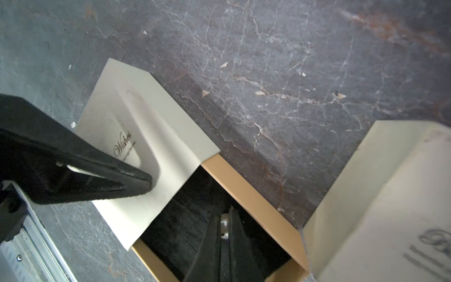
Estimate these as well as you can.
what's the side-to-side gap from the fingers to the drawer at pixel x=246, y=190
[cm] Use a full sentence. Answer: Measured left/right from the fingertips, the drawer at pixel x=246, y=190 sits 1.5 cm to the right.
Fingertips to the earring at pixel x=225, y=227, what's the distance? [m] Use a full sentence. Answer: The Euclidean distance from the gripper fingertips to the earring at pixel x=225, y=227 is 0.009 m.
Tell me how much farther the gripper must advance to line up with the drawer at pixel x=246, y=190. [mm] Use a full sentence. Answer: The drawer at pixel x=246, y=190 lies ahead of the gripper tips, along the gripper axis, by 16 mm.
